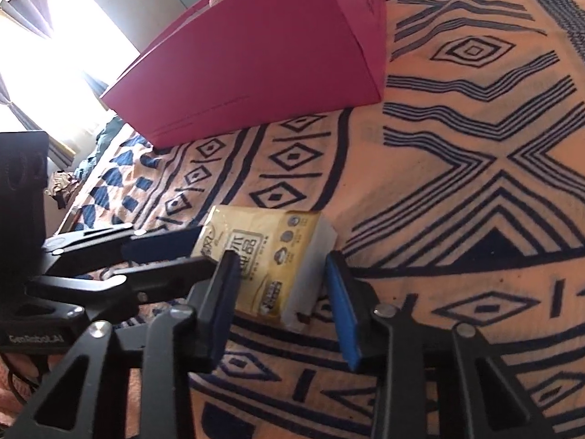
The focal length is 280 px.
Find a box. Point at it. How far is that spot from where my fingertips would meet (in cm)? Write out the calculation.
Where the fingertips would meet: at (282, 266), depth ≈ 12.9 cm
Box: at (282, 247), depth ≈ 12.0 cm
Forward = object depth − fingertip depth = 12.0 − 12.9 = -0.9 cm
Right of the fingertips ≈ 0.0 cm
Down from the fingertips ≈ -1.1 cm
Total distance = √(forward² + right² + down²) = √((-0.9)² + 0.0² + (-1.1)²) = 1.4 cm
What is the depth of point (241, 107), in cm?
22.2
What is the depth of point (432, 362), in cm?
6.1
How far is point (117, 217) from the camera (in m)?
0.294
